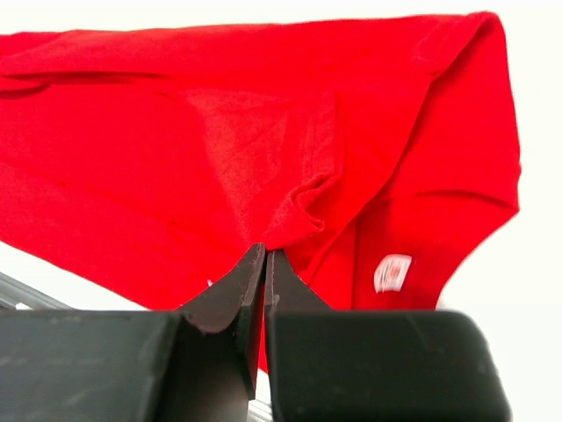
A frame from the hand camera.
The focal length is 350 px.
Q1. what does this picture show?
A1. A dark gripper with its fingertips at a fold of crumpled red fabric that has a small white tag, on a white surface.

Q2. Is the spot at (337, 47) out past 40 centimetres from the camera?
A2. No

Q3. Give me the range from the camera to the small white label at (392, 272).
A3. It's 25.2 centimetres away.

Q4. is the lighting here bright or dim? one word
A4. Bright

Q5. distance from camera to the spot at (48, 65)?
A5. 38.4 centimetres, roughly.

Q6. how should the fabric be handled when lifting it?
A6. pinch a fold, lift gently

Q7. Relative to the spot at (512, 89), how far back does the spot at (71, 78) sit?
A7. 17.9 centimetres behind.

